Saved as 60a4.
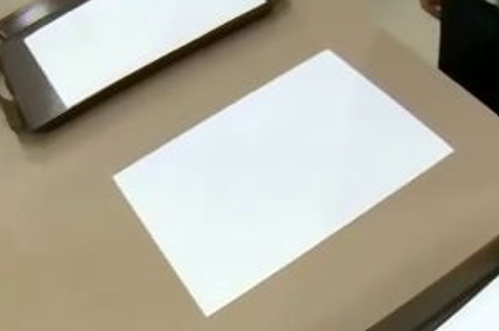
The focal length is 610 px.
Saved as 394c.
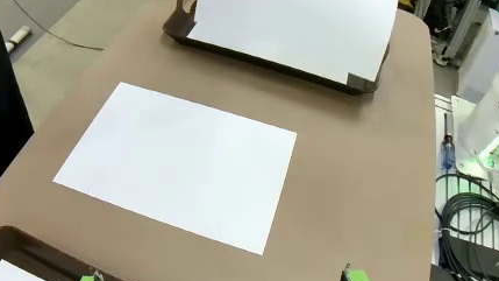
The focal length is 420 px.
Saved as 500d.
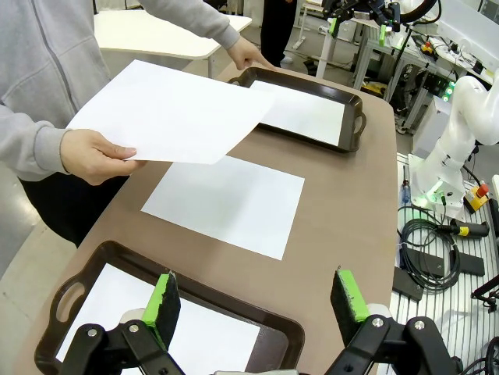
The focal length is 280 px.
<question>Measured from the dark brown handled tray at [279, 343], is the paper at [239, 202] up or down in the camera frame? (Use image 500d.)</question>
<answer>up</answer>
